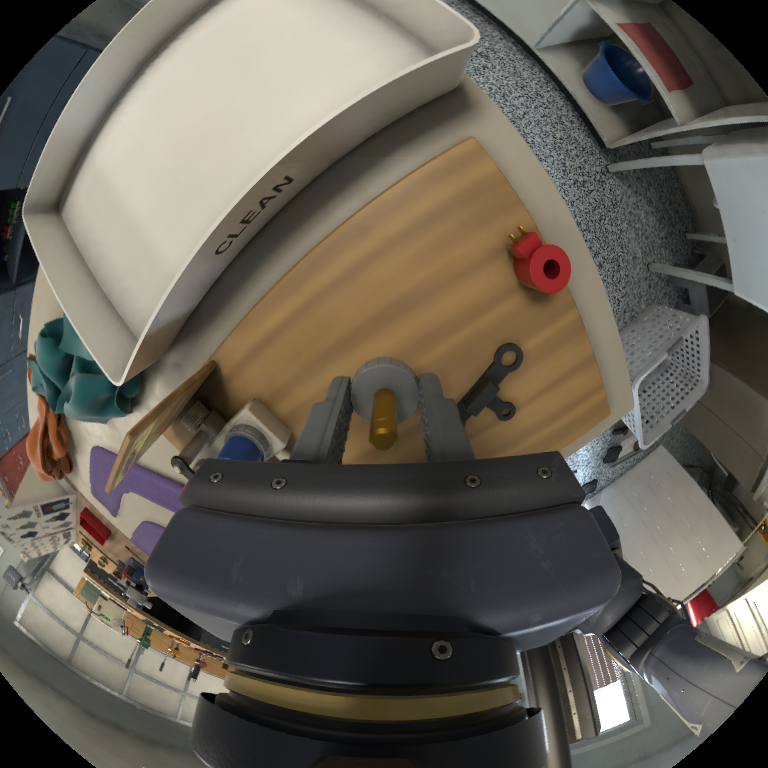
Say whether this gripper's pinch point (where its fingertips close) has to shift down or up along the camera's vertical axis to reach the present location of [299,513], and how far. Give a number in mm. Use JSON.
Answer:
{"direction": "down", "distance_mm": 27}

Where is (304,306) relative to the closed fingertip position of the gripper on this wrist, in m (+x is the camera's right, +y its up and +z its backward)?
(-0.057, 0.058, -0.030)

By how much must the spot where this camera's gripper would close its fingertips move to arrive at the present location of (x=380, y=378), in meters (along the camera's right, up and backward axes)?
(-0.003, 0.006, 0.015)

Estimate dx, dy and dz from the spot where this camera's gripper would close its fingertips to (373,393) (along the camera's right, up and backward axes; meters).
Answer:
(-0.006, -0.002, 0.011)

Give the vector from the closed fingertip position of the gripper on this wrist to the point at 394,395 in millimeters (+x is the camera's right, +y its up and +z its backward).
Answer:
(5, -2, 15)

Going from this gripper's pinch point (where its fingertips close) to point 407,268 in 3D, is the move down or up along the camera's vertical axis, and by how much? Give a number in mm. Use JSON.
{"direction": "up", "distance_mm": 80}

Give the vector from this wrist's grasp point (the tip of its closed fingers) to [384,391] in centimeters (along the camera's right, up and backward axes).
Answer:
(-0.1, 0.0, 1.6)

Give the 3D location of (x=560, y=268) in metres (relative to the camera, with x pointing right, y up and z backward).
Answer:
(0.112, 0.073, -0.149)

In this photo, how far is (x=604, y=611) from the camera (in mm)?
245

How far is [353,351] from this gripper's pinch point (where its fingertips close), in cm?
5.7

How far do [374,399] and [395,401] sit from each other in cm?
1.1

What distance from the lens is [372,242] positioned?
174 mm

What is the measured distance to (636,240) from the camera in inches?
33.03

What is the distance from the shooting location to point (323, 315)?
0.197m

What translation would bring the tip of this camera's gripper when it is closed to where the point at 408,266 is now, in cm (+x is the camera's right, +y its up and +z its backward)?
(1.5, 8.1, -1.7)

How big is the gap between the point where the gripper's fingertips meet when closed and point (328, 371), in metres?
0.069

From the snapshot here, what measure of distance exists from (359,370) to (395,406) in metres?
0.030

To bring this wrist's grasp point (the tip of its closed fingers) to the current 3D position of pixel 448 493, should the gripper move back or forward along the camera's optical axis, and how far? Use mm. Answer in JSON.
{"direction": "back", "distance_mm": 99}

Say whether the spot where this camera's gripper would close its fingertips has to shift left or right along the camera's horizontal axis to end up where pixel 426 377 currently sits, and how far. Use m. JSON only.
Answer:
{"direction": "right", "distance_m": 0.022}

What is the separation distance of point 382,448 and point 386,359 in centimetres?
5.1
